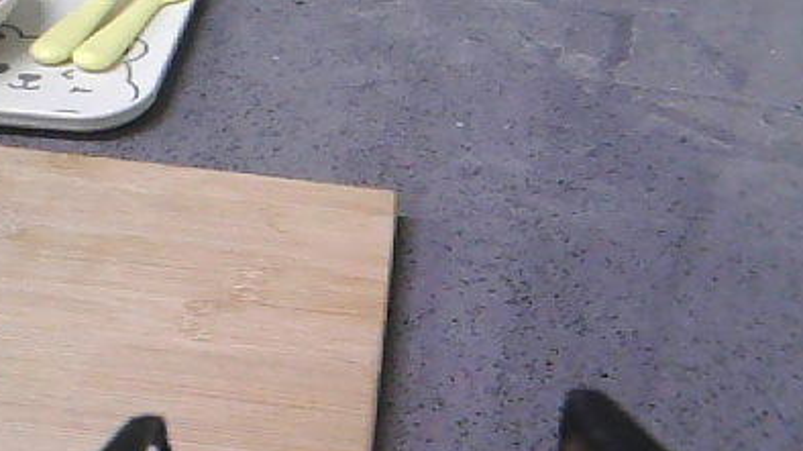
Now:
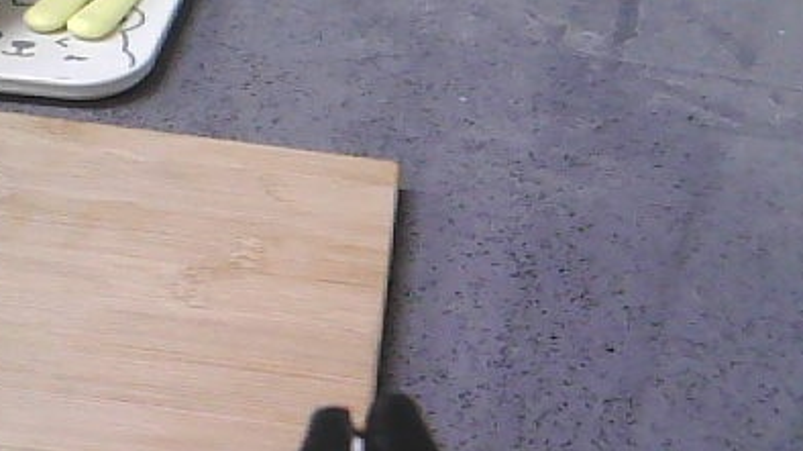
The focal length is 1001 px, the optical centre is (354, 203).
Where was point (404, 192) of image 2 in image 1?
[403, 220]
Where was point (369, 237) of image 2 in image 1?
[369, 267]
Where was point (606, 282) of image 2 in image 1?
[600, 308]
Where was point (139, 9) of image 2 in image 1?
[142, 39]
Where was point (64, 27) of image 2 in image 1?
[69, 59]
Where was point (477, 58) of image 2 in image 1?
[474, 82]
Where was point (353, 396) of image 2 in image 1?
[353, 427]
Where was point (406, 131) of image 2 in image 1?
[404, 158]
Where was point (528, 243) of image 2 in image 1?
[524, 270]
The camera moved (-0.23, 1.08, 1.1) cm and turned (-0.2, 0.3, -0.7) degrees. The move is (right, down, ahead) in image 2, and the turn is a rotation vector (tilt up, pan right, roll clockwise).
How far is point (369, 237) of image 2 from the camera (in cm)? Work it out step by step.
Same point in image 1: (369, 267)
Lens distortion: small
Corrected for the turn = (369, 267) rotated by (0.2, -0.3, 0.7) degrees = (363, 264)
Parallax in y = 264 - 237 = 27 px
Pixels from centre = 264 - 203 = 61 px
Depth = (focal length · move down - pixels from centre · move ahead) / parallax = (1001 · 1.08 - 61 · 1.1) / 27 = (1081.08 - 67.1) / 27 = 1013.98 / 27 = 37.6 cm
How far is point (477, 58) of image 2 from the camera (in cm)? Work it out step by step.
Same point in image 1: (474, 82)
Lens distortion: small
Corrected for the turn = (474, 82) rotated by (0.2, -0.3, 0.7) degrees = (470, 80)
Parallax in y = 80 - 58 = 22 px
Pixels from centre = 80 - 203 = -123 px
Depth = (focal length · move down - pixels from centre · move ahead) / parallax = (1001 · 1.08 - (-123) · 1.1) / 22 = (1081.08 - (-135.3)) / 22 = 1216.38 / 22 = 55.3 cm
